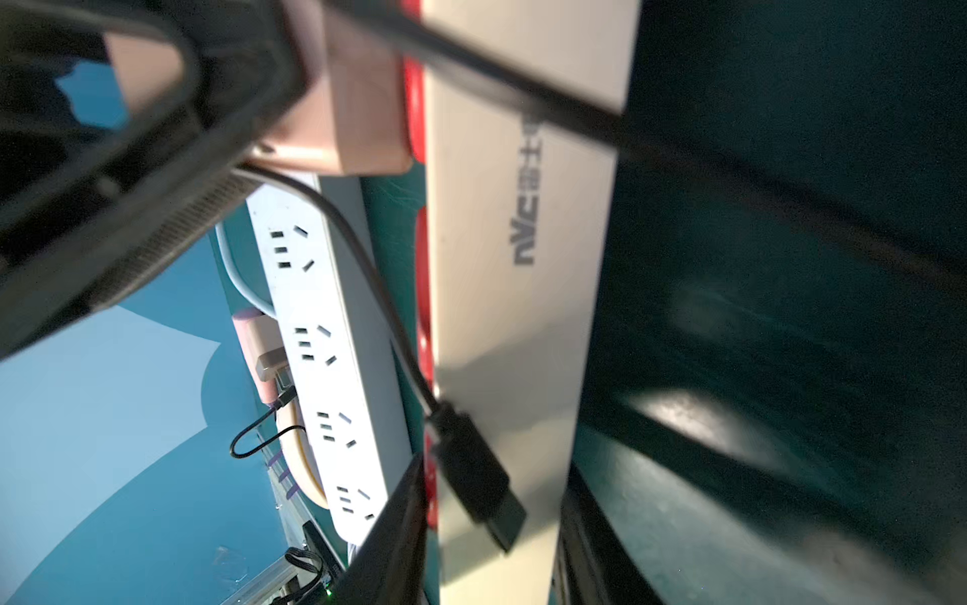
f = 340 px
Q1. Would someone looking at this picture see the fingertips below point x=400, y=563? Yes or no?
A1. No

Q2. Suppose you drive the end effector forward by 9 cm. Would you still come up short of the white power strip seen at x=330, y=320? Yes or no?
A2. No

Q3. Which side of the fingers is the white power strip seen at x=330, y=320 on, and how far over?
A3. 7.1 cm to the left

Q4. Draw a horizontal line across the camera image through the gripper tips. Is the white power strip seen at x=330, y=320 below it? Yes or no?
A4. No

